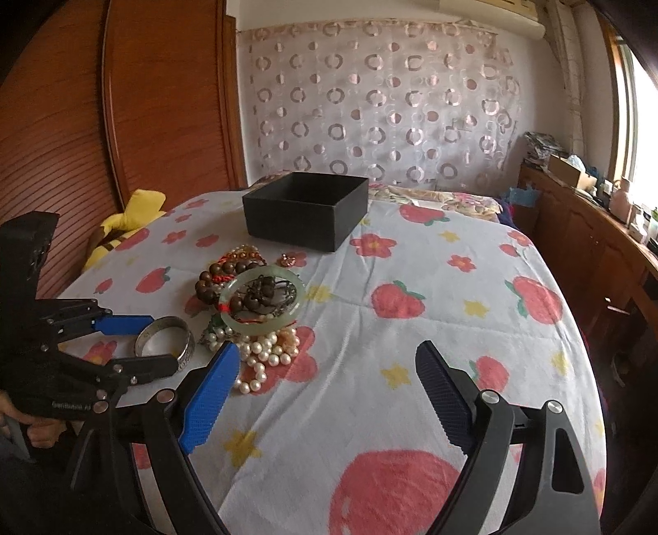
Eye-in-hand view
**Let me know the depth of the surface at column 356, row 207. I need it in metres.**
0.318 m

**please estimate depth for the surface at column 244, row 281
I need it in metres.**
0.216 m

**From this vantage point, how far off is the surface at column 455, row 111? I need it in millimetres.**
1474 mm

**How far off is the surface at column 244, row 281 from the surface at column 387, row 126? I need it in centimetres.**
200.8 cm

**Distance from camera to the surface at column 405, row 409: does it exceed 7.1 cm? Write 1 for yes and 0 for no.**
1

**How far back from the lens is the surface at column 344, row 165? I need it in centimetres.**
202.2 cm

